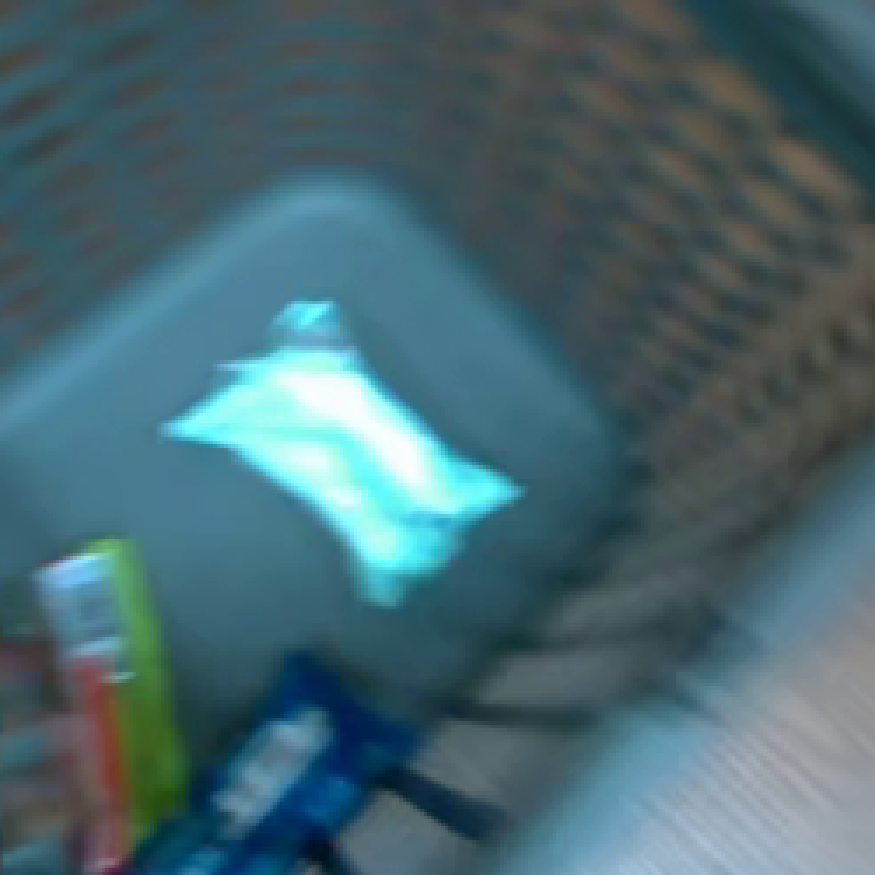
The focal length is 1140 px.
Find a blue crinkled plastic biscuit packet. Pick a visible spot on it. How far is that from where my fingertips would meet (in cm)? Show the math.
Where the fingertips would meet: pixel (559, 810), depth ≈ 9.5 cm
Blue crinkled plastic biscuit packet: pixel (302, 411), depth ≈ 49.6 cm
Forward = object depth - fingertip depth = 49.6 - 9.5 = 40.1 cm
Right of the fingertips ≈ -11.6 cm
Down from the fingertips ≈ -3.3 cm
Distance = sqrt(forward^2 + right^2 + down^2) = sqrt(40.1^2 + (-11.6)^2 + (-3.3)^2) = 41.9 cm
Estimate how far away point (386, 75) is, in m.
0.464
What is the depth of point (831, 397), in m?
0.333
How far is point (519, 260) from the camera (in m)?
0.494
